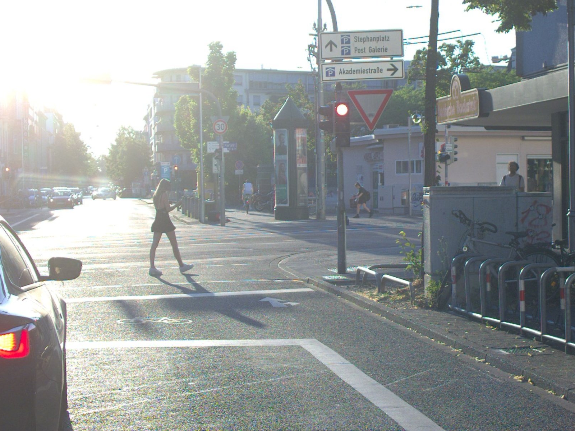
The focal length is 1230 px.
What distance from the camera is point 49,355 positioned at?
5.18 m

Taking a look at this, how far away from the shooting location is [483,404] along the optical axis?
360 inches

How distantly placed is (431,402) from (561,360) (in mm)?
2059

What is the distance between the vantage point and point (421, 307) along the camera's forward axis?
50.9 feet

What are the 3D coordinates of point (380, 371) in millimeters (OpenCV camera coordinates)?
(811, 1349, 10709)

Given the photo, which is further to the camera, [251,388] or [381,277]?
[381,277]

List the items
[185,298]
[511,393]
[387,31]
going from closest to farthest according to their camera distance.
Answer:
[511,393], [185,298], [387,31]

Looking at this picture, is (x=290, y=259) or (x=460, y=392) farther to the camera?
(x=290, y=259)

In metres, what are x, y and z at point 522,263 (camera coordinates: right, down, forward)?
(2.54, 0.51, 13.29)

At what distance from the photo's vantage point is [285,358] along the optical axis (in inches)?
455

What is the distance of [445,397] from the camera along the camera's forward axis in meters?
9.28

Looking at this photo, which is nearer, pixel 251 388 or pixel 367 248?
pixel 251 388

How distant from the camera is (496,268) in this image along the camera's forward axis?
49.9 feet

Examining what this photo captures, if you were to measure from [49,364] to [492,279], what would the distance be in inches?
361

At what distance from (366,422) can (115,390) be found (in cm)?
216

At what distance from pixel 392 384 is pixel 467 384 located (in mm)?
612

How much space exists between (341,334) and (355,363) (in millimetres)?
2196

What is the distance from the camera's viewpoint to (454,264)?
15233mm

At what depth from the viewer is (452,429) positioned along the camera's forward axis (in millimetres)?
8127

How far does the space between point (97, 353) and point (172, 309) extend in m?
4.45

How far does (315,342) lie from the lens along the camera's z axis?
12.8 meters

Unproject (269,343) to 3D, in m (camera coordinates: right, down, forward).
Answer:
(-0.18, 1.30, 12.58)

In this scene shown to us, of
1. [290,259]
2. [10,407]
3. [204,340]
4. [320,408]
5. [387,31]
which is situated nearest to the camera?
[10,407]
